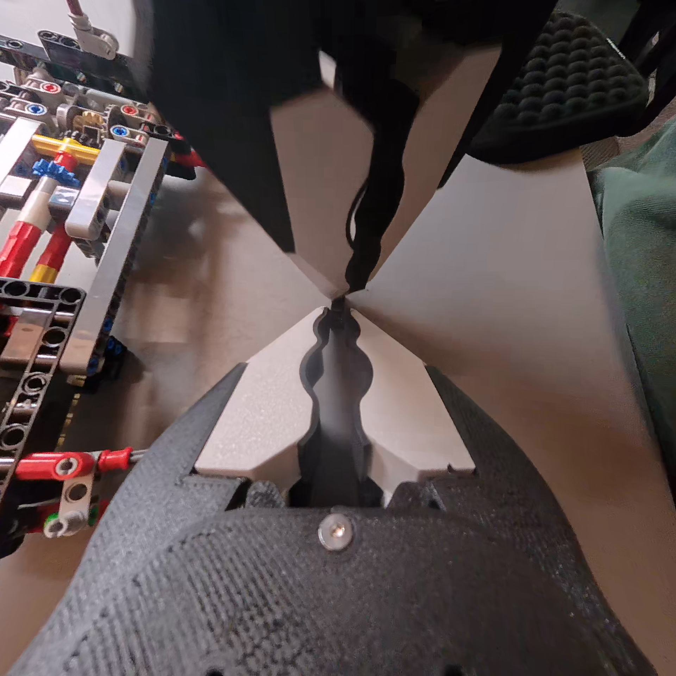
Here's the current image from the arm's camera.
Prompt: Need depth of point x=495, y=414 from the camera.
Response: approx. 15.0 cm

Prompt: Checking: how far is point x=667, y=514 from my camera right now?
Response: approx. 14.1 cm

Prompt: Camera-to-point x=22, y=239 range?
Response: approx. 10.6 cm

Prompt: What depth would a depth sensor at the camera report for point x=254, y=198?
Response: approx. 6.5 cm

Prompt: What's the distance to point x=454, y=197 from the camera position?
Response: approx. 19.4 cm

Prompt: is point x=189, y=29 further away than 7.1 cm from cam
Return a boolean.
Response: false

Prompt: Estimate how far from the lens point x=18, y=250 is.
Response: approx. 10.5 cm

